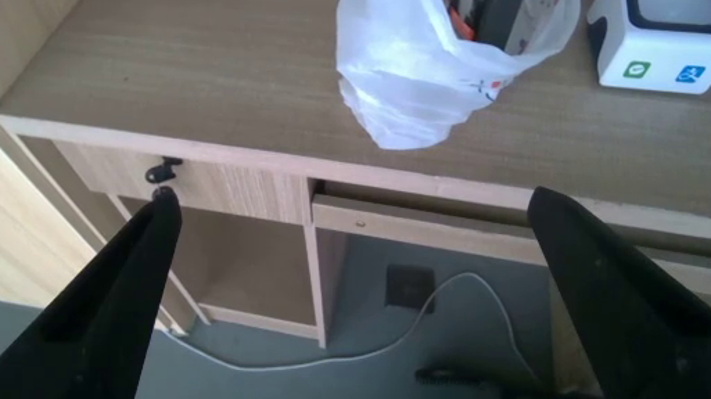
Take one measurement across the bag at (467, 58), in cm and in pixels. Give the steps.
Actual size ≈ 16.6 cm
Edge pixels: (337, 58), (543, 58)
Size in pixels = 543 - 337 = 206 px
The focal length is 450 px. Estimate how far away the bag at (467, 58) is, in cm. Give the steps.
Depth = focal length · actual size / size in pixels = 450 · 16.6 / 206 = 36.3 cm
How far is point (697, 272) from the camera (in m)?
0.434
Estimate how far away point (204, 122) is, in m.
0.432
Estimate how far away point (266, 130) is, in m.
0.423
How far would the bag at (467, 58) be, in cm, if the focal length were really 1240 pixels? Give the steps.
Depth = focal length · actual size / size in pixels = 1240 · 16.6 / 206 = 99.9 cm
